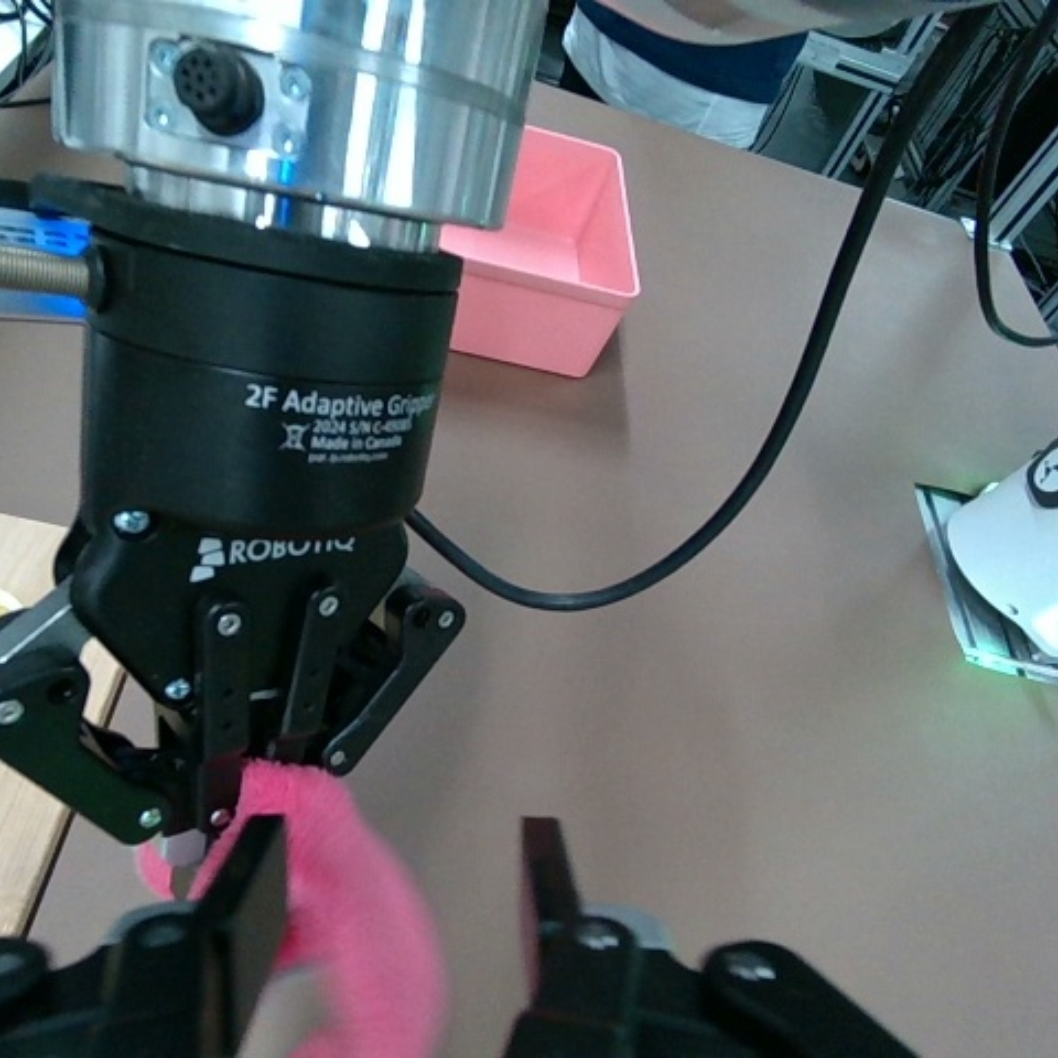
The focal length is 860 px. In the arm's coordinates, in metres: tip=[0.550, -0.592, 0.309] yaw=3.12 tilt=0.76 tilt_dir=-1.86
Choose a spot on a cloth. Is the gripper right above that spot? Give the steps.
Cloth: pixel (358, 915)
Where the gripper would land: (363, 925)
Error right in the picture ≈ -0.002 m
Error up in the picture ≈ 0.002 m
Picture right, in the arm's axes = (cos(yaw), sin(yaw)) = (cos(3.12), sin(3.12)) = (-1.000, 0.022)
Picture up, in the arm's axes = (-sin(yaw), cos(yaw)) = (-0.022, -1.000)
Move = error right × picture right + error up × picture up = -0.002 × (-1.000, 0.022) + 0.002 × (-0.022, -1.000) = (0.002, -0.002) m
Target = tip + move = (0.550, -0.592) + (0.002, -0.002) = (0.552, -0.594) m
Length of the move = √(0.002² + (-0.002)²) = 0.003 m
Lined up (within 0.02 m)? 0.003 < 0.02, so yes
